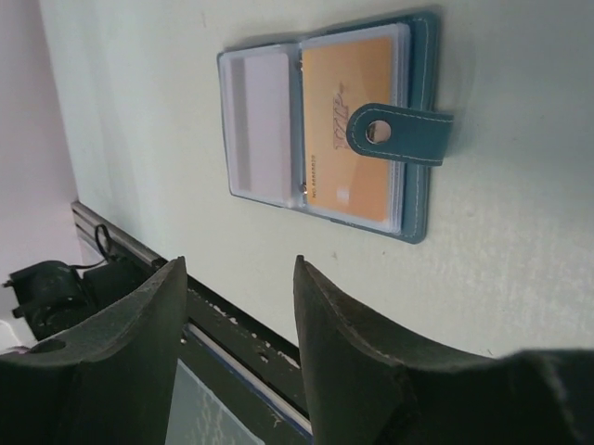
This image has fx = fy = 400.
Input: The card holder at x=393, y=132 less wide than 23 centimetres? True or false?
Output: True
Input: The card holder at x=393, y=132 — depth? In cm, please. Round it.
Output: 17 centimetres
